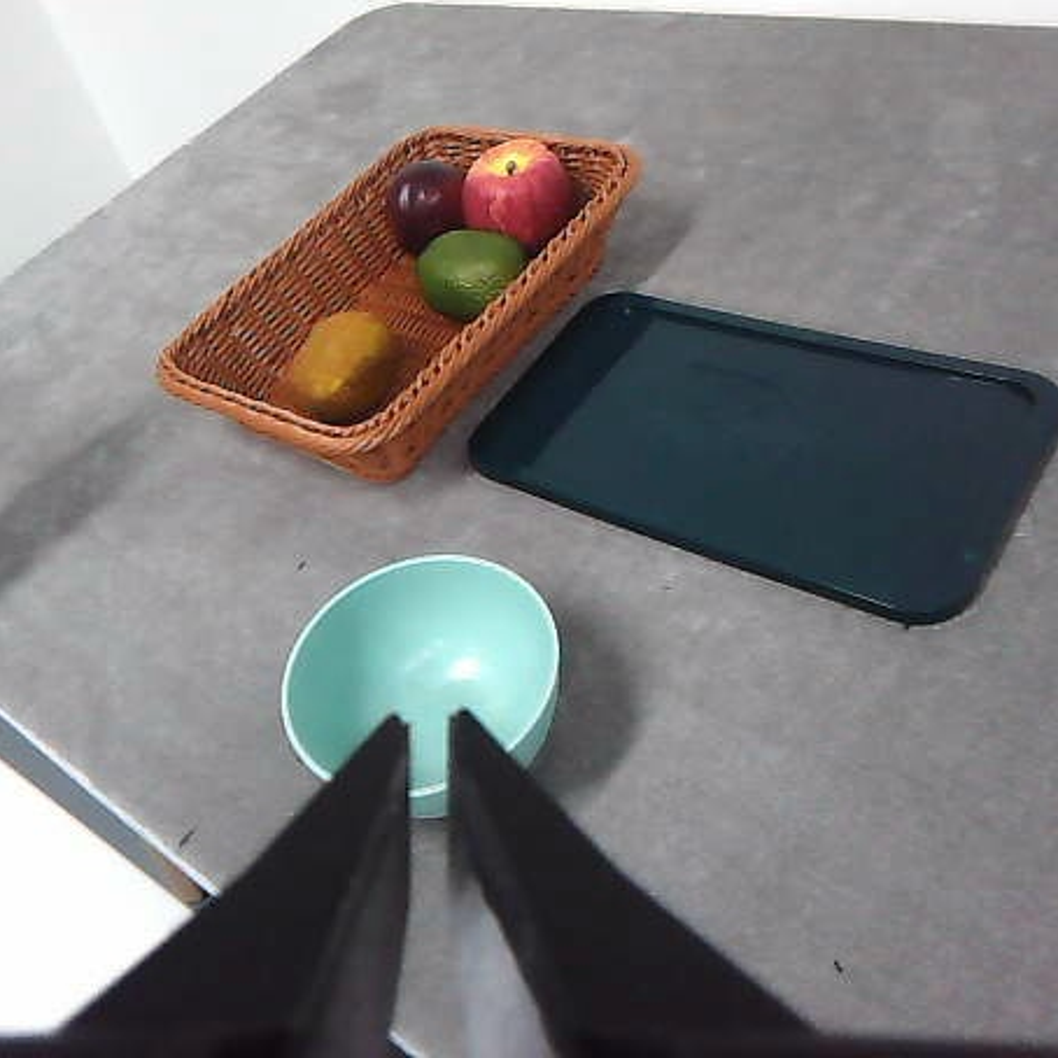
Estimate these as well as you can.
<question>how big is the dark teal tray lengthwise
Use inches. A rough figure will do. Digits only.</question>
<answer>11</answer>
<question>What is the depth value of the basket? Use inches. A rough figure will do. Digits only.</question>
<answer>28</answer>
<question>dist the dark teal tray seen at (770, 441) to the basket seen at (395, 292)? Use inches. A rough figure will do. Digits only.</question>
<answer>11</answer>
